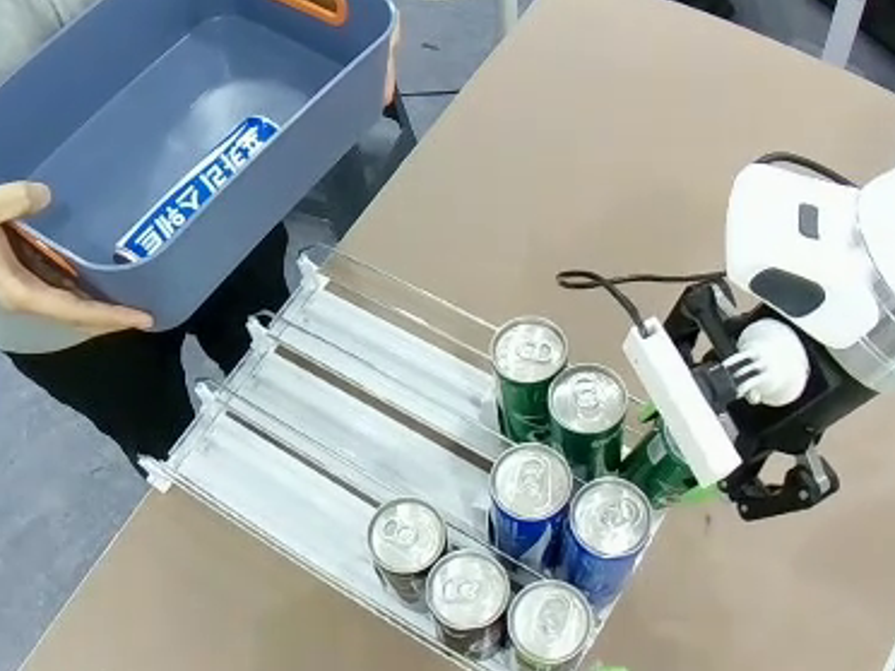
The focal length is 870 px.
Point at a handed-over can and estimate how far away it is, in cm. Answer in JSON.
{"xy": [609, 518], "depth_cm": 50.9}
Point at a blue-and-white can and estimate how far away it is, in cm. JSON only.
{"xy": [528, 482], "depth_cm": 52.8}
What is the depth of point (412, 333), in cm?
74.7
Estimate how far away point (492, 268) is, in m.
0.762
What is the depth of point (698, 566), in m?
0.623
